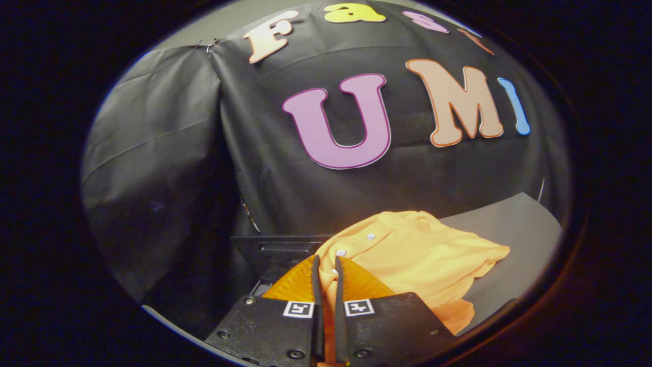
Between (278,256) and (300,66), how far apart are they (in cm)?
61.7

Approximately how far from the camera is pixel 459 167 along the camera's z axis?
404mm

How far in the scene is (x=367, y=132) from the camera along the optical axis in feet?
1.436

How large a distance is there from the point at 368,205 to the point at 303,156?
0.284 m

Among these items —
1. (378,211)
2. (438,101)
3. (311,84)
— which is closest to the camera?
(438,101)

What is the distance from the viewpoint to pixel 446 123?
35.4cm

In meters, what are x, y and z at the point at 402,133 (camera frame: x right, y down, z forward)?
(0.202, -0.181, 0.412)

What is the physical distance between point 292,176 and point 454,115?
575 millimetres

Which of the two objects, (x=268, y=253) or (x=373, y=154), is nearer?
(x=268, y=253)

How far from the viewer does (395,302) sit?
2.32 inches

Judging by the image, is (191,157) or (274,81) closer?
(191,157)

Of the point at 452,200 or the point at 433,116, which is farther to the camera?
the point at 452,200

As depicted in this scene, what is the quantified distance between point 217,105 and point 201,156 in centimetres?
21.2

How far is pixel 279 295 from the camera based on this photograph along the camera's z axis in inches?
2.92

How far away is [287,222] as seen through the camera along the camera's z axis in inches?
24.19

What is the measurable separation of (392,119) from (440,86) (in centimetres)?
21.0

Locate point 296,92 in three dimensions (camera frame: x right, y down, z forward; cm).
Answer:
(-10.6, -34.7, 42.3)

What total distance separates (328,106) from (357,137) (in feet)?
0.454

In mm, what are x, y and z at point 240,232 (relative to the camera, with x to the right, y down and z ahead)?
(-324, 173, 521)

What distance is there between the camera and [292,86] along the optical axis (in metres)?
0.415

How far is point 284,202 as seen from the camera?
593 millimetres

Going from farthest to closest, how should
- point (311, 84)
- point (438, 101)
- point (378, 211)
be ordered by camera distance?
point (378, 211), point (311, 84), point (438, 101)

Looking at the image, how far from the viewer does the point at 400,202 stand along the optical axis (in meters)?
0.507
